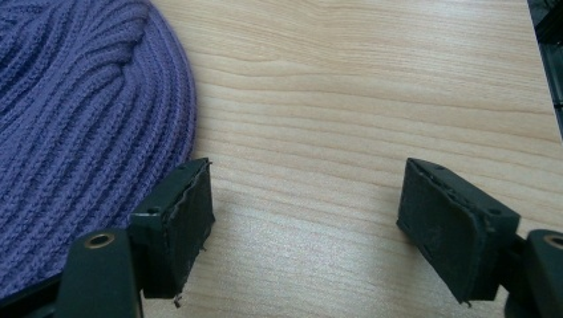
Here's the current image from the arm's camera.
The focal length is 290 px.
### How far is the spot at (163, 121) from where the picture was taken? (Unit: cm)
around 12.3 cm

### At what distance from the camera does the spot at (307, 53) appear? (Unit: cm)
around 14.7 cm

### Could you estimate how far the spot at (177, 85) is from the camera? (Unit: cm)
around 13.0 cm

### Please report the distance between the lens and the spot at (254, 200). (Unit: cm)
around 11.0 cm

### Where along the depth axis is the spot at (114, 44), counting from the camera? (Unit: cm)
around 13.9 cm

### Would you say the spot at (211, 158) lies more than 8 cm from where the camera is? (Y/N)
Y

